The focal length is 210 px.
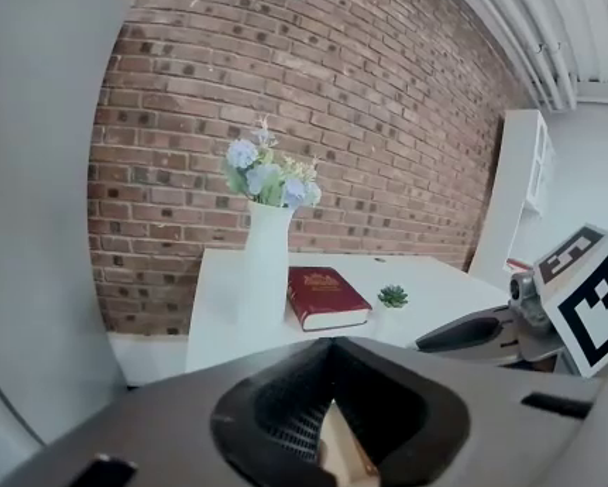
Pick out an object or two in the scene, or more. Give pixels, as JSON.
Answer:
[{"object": "drawer", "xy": [350, 452]}]

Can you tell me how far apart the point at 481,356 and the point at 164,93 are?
2.937ft

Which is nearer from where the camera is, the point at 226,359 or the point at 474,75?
the point at 226,359

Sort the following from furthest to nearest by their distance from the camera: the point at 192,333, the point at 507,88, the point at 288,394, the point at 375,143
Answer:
1. the point at 507,88
2. the point at 375,143
3. the point at 192,333
4. the point at 288,394

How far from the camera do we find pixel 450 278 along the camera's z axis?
852 mm

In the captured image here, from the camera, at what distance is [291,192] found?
0.303 metres

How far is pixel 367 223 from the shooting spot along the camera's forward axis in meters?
0.954

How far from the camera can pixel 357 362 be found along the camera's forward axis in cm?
8.4

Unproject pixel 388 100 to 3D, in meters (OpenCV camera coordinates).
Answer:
(0.363, -0.633, 0.783)

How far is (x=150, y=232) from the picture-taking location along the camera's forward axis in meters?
0.656

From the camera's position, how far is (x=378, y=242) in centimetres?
101.4

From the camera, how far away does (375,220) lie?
0.965 metres

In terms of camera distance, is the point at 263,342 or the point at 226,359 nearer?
the point at 226,359

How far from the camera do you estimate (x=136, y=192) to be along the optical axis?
60.1cm

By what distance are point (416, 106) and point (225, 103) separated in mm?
867

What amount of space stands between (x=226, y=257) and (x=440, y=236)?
123.3cm

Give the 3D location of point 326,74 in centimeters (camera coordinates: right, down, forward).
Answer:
(7.2, -63.9, 66.8)

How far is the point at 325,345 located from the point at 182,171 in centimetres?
72.8
